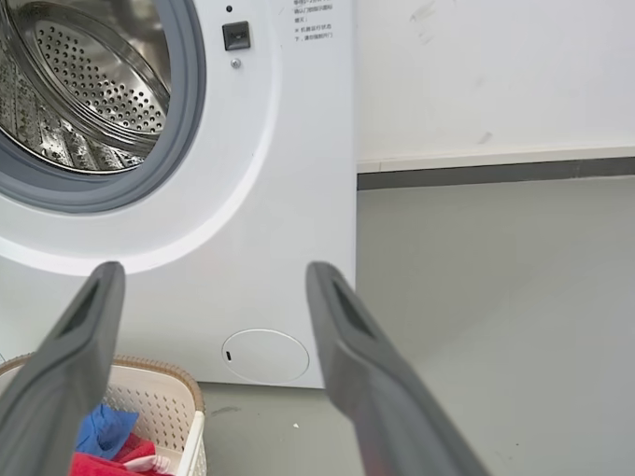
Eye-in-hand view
point <365, 180> observed depth: 1.122 m.
camera depth of point <251, 233>: 0.489 m.
depth at point <95, 425>: 0.466 m.
est. distance point <95, 425> to point <251, 233>: 0.275 m.
range offset point <539, 104> behind point <319, 105>: 0.611 m.
